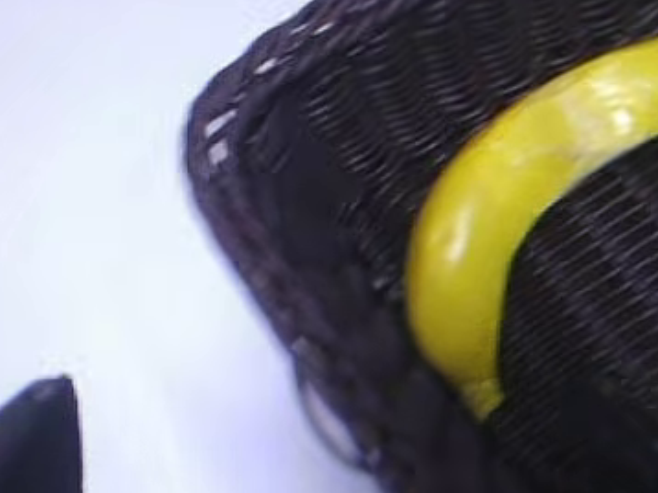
Prompt: Who's farther from the camera here, point (396, 46) or point (39, 92)? Answer in JSON.
Response: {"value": "point (39, 92)"}

Prompt: How far into the scene is point (458, 236), counting from the camera? Answer in centimeters. Answer in JSON.
Response: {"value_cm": 28.6}

Prompt: Judge whether point (589, 118) lies more than 13 centimetres away from the camera. Answer in JSON.
Response: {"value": true}

Prompt: Camera distance of point (125, 0)? Answer in centimeters. Answer in JSON.
Response: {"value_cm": 35.6}

